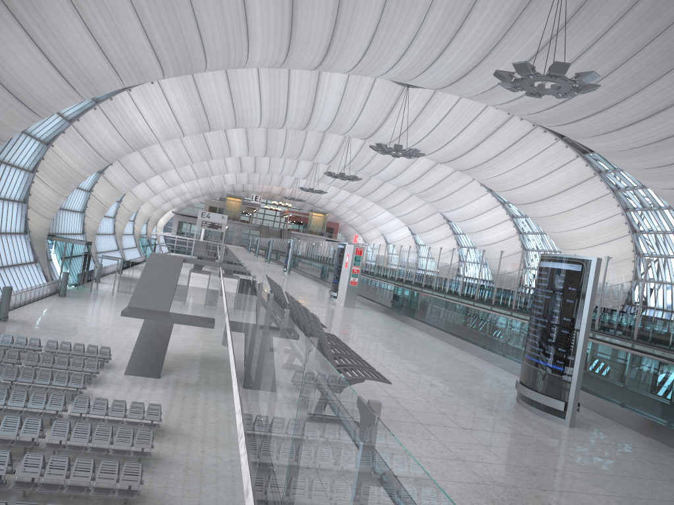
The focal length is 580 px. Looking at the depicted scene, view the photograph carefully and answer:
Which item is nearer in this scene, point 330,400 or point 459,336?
point 330,400

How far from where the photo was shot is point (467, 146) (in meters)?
47.5

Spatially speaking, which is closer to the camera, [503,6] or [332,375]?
[332,375]

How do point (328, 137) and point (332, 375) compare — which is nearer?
point (332, 375)

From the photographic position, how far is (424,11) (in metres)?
25.9

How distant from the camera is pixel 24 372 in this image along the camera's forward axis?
1985 cm

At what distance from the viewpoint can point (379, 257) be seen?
24247 mm

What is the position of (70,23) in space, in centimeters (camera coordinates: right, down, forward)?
(-1071, -921, 2343)

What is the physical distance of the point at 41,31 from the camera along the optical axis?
23291 millimetres

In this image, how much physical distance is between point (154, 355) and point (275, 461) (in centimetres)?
2509

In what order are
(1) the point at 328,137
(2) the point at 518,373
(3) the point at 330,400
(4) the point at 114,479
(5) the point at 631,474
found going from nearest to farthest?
(3) the point at 330,400 → (5) the point at 631,474 → (2) the point at 518,373 → (4) the point at 114,479 → (1) the point at 328,137

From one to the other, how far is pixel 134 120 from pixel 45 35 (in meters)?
18.7

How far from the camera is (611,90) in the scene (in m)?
29.4

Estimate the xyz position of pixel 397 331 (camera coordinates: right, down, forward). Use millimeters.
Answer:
(1338, 1743, 12829)

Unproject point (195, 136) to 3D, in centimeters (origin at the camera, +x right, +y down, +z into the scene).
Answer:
(-1436, -1182, 5937)

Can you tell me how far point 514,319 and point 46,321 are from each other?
3039cm

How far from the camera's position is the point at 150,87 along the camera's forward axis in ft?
131

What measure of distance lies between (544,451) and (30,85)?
87.4 feet

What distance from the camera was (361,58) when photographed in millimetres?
29845

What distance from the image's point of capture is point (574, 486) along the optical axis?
14.5 ft

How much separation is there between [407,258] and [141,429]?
10.3 metres

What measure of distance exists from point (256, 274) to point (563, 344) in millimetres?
20443

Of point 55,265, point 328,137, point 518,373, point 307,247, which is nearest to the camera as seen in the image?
point 518,373
